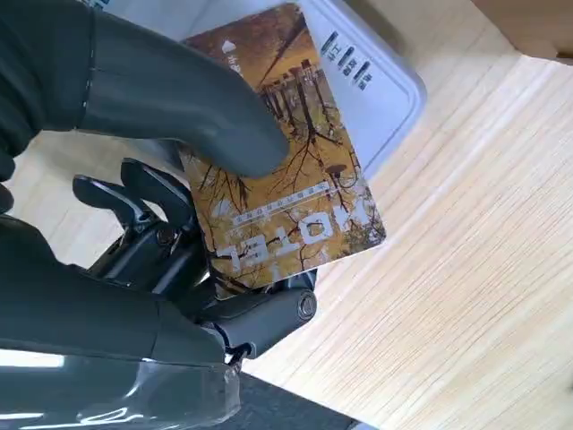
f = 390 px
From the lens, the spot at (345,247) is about 5 inches away.
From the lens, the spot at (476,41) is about 8 inches away.
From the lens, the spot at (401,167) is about 9 inches away.
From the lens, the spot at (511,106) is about 9 inches away.
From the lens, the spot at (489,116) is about 9 inches away.
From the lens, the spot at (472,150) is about 9 inches away.
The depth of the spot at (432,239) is 10 inches.
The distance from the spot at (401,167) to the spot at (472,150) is 2 inches.
